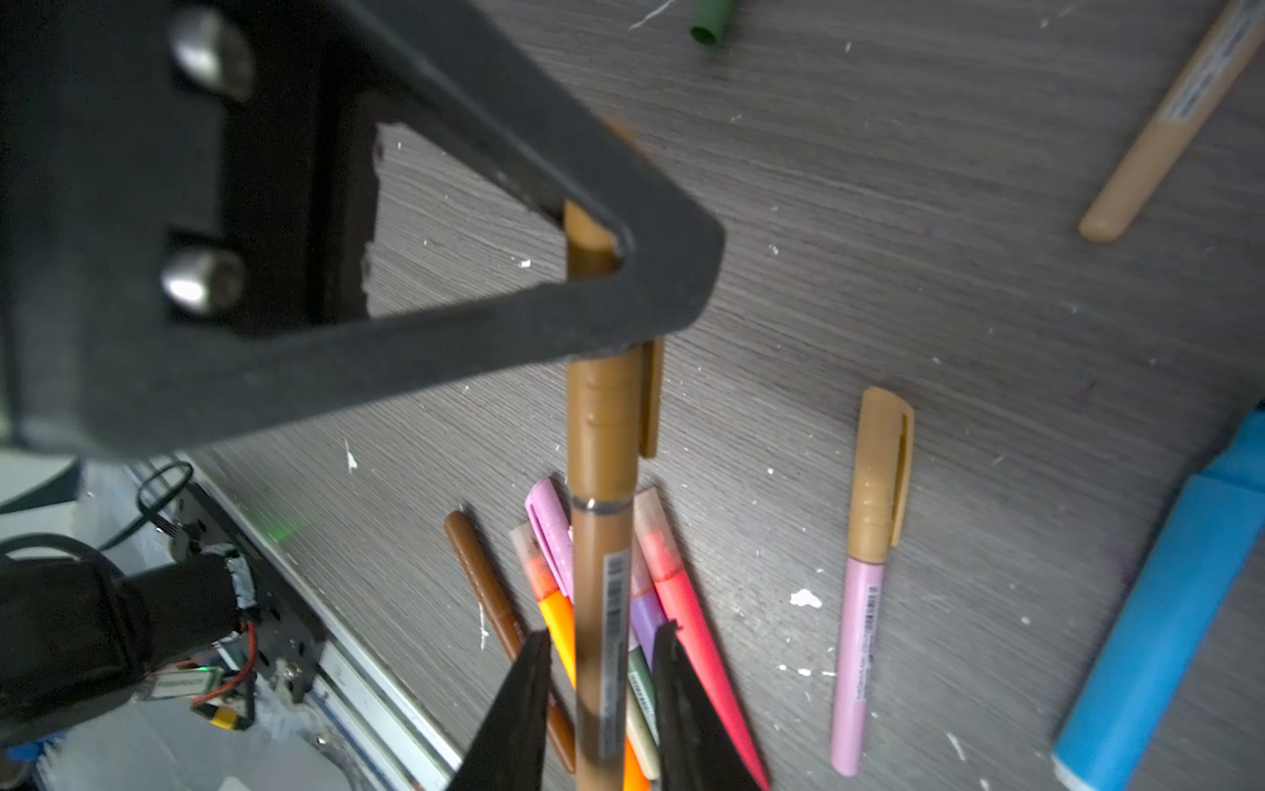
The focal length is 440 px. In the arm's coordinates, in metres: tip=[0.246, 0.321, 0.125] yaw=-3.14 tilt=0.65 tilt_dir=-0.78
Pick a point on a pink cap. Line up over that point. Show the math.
Pink cap: pixel (547, 515)
Going straight down, the gripper lands at: (600, 653)
Gap right in the picture ≈ -0.082 m
Gap up in the picture ≈ -0.005 m (measured in the arm's xy plane; from this camera angle, the point appears above the landing spot)
Picture right, in the arm's axes = (cos(yaw), sin(yaw)) = (cos(-3.14), sin(-3.14)) = (-1.000, -0.002)
Picture up, in the arm's axes = (-sin(yaw), cos(yaw)) = (0.002, -1.000)
Move = gap right * picture right + gap up * picture up = -0.082 * (-1.000, -0.002) + (-0.005) * (0.002, -1.000) = (0.082, 0.005) m
Target = tip + move = (0.246, 0.321) + (0.082, 0.005) = (0.328, 0.326) m
Distance to move = sqrt(0.082^2 + 0.005^2) = 0.082 m
Lined up to begin with (within 0.02 m)? 0.082 >= 0.02, so no
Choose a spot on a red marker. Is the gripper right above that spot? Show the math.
Red marker: pixel (678, 597)
Going straight down, the gripper lands at: (600, 653)
Gap right in the picture ≈ -0.015 m (measured in the arm's xy plane; from this camera angle, the point appears right of the landing spot)
Gap up in the picture ≈ -0.031 m (measured in the arm's xy plane; from this camera angle, the point appears above the landing spot)
Picture right, in the arm's axes = (cos(yaw), sin(yaw)) = (cos(-3.14), sin(-3.14)) = (-1.000, -0.002)
Picture up, in the arm's axes = (-sin(yaw), cos(yaw)) = (0.002, -1.000)
Move = gap right * picture right + gap up * picture up = -0.015 * (-1.000, -0.002) + (-0.031) * (0.002, -1.000) = (0.015, 0.031) m
Target = tip + move = (0.246, 0.321) + (0.015, 0.031) = (0.261, 0.352) m
Distance to move = sqrt(0.015^2 + 0.031^2) = 0.034 m
Lined up (within 0.02 m)? 0.034 >= 0.02, so no
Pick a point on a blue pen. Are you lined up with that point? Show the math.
Blue pen: pixel (1122, 673)
Going straight down, the gripper lands at: (600, 653)
Gap right in the picture ≈ 0.120 m
Gap up in the picture ≈ -0.027 m
Picture right, in the arm's axes = (cos(yaw), sin(yaw)) = (cos(-3.14), sin(-3.14)) = (-1.000, -0.002)
Picture up, in the arm's axes = (-sin(yaw), cos(yaw)) = (0.002, -1.000)
Move = gap right * picture right + gap up * picture up = 0.120 * (-1.000, -0.002) + (-0.027) * (0.002, -1.000) = (-0.120, 0.027) m
Target = tip + move = (0.246, 0.321) + (-0.120, 0.027) = (0.126, 0.348) m
Distance to move = sqrt((-0.120)^2 + 0.027^2) = 0.123 m
Lined up (within 0.02 m)? 0.123 >= 0.02, so no
